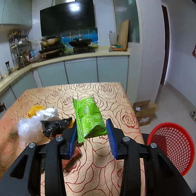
Q1. Report the depth value at the spot at (29, 50).
A1. 1106mm

Q2. What's the front-to-back distance from the green snack packet at (88, 116) to the yellow wrapper at (35, 110), relative to the camera?
A2. 116mm

Q3. The table at (109, 96) is how far from the camera?
A3. 403mm

